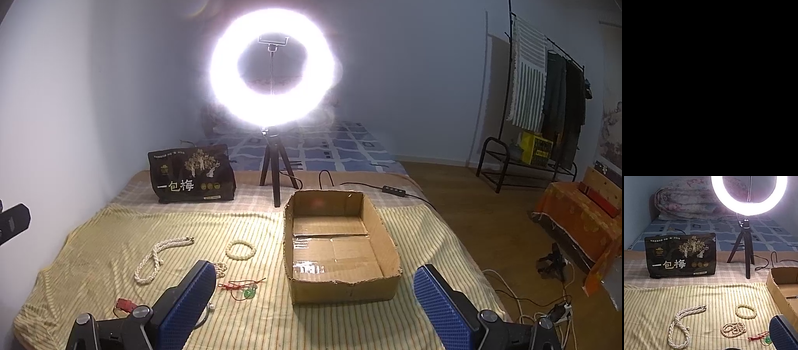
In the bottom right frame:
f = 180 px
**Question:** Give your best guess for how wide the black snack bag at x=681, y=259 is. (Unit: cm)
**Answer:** 14.3 cm

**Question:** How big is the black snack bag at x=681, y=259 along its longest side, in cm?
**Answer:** 23.9 cm

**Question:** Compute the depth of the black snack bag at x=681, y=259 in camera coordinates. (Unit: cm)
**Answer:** 61.5 cm

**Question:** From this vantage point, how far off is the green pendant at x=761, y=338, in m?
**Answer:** 0.384 m

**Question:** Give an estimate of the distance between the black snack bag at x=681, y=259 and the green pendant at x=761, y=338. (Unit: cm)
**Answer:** 35.9 cm

